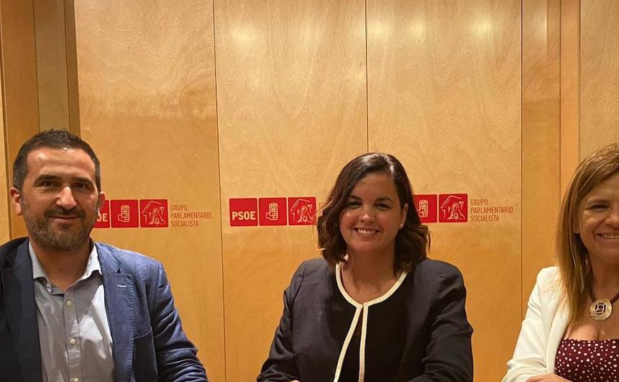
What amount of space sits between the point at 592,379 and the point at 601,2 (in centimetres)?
234

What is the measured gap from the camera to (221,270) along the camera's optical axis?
4.08 metres

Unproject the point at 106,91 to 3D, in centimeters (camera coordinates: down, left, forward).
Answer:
(-60, 122, 404)

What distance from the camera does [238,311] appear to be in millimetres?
4092

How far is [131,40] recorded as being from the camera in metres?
4.01

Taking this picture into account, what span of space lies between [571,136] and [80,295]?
2.82 metres

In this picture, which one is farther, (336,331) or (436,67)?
(436,67)

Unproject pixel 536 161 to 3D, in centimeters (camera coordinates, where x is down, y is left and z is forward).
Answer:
(-18, -139, 393)

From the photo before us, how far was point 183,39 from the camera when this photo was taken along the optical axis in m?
4.00

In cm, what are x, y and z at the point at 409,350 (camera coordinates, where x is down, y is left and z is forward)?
(49, -31, 197)

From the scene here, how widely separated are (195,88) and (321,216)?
2095 millimetres

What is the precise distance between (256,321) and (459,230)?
1391mm

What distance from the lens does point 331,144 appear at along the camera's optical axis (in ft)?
13.0

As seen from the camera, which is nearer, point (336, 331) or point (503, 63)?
point (336, 331)

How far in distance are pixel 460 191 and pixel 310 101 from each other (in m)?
1.06

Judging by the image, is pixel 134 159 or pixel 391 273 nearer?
pixel 391 273

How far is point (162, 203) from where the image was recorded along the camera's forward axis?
4.09 metres

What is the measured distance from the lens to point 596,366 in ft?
6.10

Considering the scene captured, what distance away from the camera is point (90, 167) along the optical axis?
2.20 m

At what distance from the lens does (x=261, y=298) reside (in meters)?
4.07

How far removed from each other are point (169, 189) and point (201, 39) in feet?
3.05
